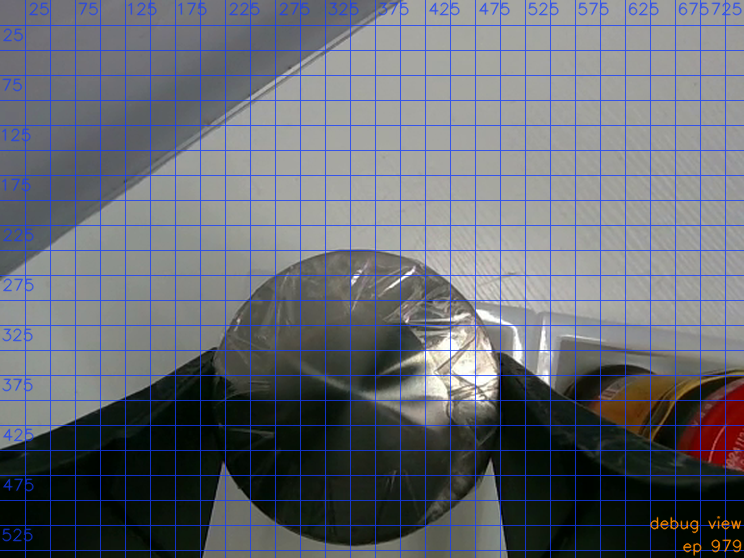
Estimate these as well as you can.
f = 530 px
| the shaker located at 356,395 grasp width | 6.5 centimetres. |
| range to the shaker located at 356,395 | 11.8 centimetres. |
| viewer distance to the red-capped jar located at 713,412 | 15.2 centimetres. |
